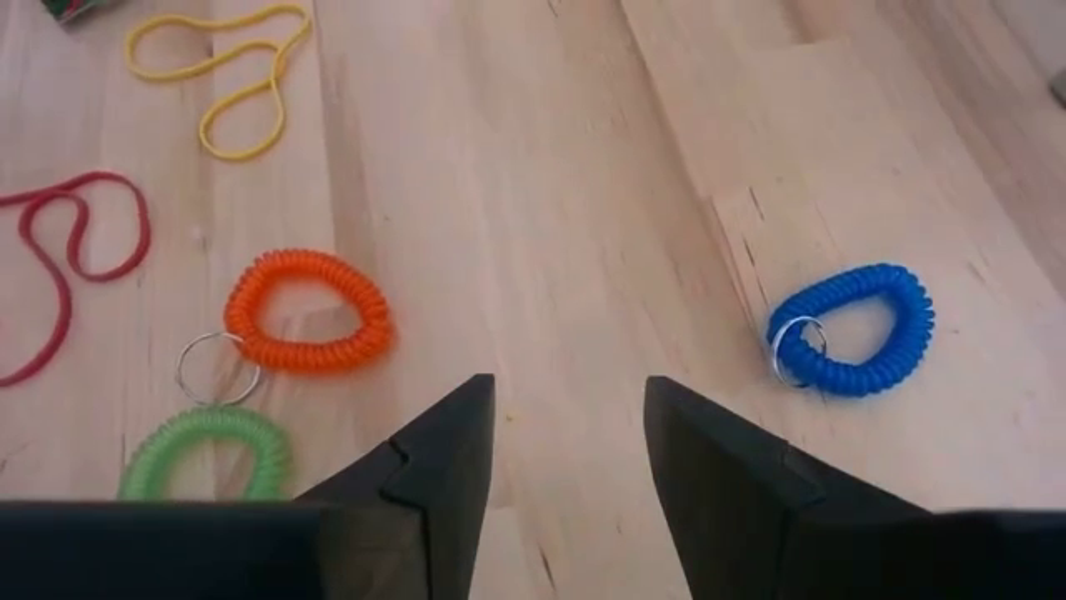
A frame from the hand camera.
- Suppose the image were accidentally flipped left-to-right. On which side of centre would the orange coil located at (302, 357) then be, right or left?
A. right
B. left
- A. right
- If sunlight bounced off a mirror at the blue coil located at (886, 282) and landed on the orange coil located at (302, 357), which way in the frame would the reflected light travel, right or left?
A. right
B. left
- B. left
